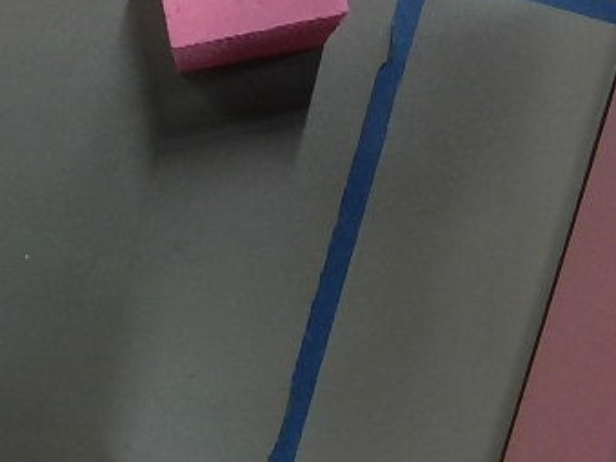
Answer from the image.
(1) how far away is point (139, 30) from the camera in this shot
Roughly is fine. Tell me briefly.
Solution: I'd say 33 cm.
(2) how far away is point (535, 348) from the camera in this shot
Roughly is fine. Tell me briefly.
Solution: I'd say 35 cm.
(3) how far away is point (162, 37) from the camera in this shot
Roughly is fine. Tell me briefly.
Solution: I'd say 33 cm.
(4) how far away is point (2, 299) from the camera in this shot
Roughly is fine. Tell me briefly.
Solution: I'd say 32 cm.
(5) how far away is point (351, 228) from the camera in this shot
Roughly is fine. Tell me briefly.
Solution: I'd say 34 cm.
